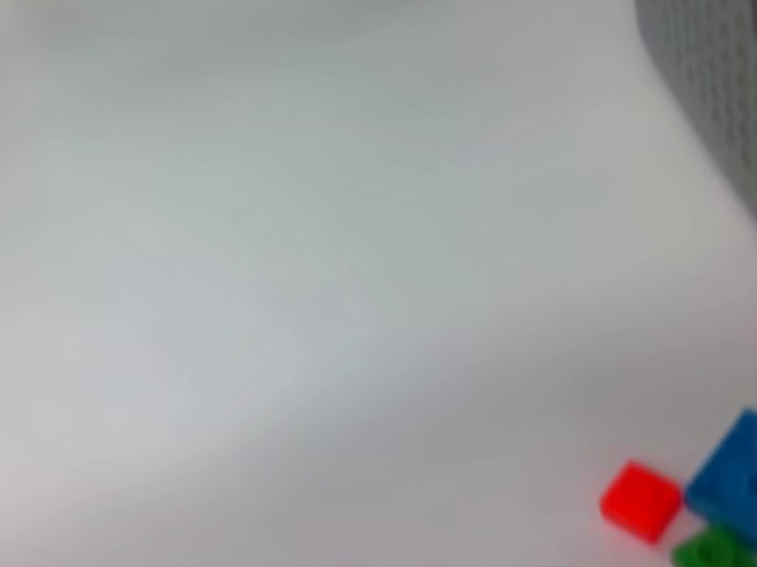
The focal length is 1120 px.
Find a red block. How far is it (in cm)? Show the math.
Pixel: (639, 497)
Endpoints: (625, 530), (657, 474)
Size in the image = sqrt((657 - 625)^2 + (530 - 474)^2) = 64 px
Real size ≈ 1.8 cm
Distance from the camera = focal length * real size / size in the image = 1120 * 1.8 / 64 = 31.5 cm
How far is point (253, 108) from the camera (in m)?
0.487
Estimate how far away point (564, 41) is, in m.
0.442
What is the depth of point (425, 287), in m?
0.383
